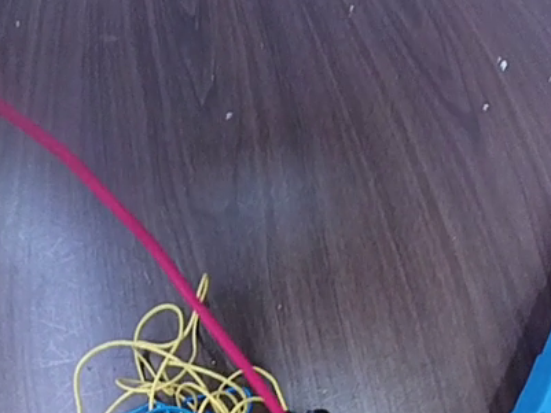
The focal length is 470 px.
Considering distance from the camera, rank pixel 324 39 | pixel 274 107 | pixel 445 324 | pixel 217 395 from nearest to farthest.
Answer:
pixel 217 395, pixel 445 324, pixel 274 107, pixel 324 39

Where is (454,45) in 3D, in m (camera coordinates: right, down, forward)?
(0.153, -0.137, 0.363)

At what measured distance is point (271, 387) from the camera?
261 millimetres

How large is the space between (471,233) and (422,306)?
0.207ft

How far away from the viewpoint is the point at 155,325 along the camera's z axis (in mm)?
275

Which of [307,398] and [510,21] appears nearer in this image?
[307,398]

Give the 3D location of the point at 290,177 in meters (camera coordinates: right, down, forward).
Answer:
(0.010, -0.019, 0.315)

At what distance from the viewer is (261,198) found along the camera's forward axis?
0.308 metres

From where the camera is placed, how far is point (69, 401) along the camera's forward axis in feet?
0.837

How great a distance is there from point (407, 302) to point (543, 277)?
103mm

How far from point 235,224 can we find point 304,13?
7.83 inches

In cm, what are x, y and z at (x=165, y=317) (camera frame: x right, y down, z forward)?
(-6.8, 6.9, 27.7)

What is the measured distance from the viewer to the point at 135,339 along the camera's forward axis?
271 mm

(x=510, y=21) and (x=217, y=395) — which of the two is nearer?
(x=217, y=395)

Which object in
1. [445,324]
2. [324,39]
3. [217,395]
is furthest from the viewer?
[324,39]

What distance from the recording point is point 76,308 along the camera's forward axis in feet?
0.914

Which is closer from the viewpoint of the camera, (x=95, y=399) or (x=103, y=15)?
(x=95, y=399)

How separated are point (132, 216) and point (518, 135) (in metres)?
0.293

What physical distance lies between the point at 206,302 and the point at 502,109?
0.879 feet

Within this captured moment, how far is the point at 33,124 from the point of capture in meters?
0.332

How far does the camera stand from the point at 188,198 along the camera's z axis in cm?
30.9

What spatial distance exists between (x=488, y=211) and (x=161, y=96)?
25.5 cm

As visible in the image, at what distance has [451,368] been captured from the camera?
0.263 meters
